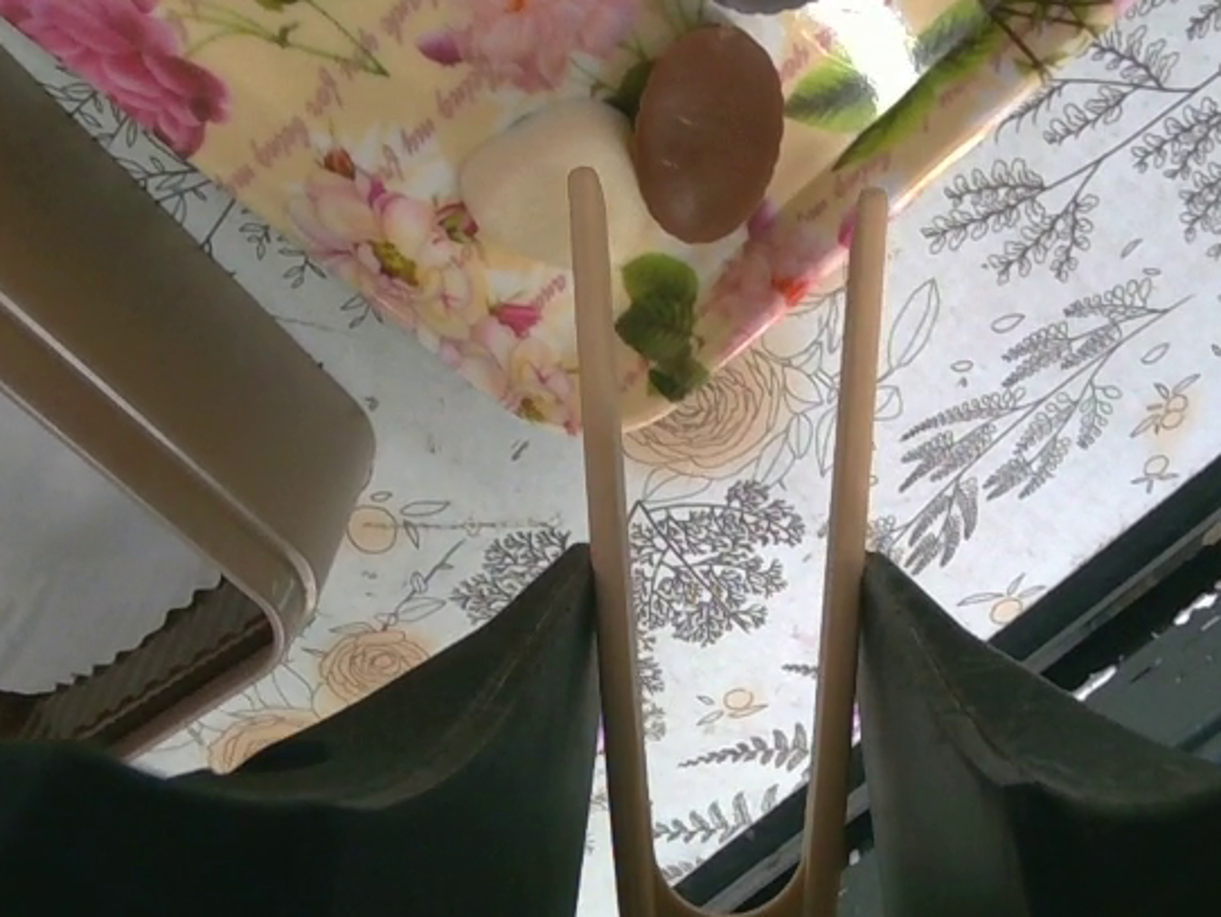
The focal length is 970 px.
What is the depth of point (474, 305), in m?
0.184
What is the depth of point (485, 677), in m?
0.093
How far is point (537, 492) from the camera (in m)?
0.216
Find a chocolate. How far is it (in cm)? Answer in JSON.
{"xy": [706, 140], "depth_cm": 16.0}
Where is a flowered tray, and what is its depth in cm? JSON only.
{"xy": [327, 32], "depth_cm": 16.1}
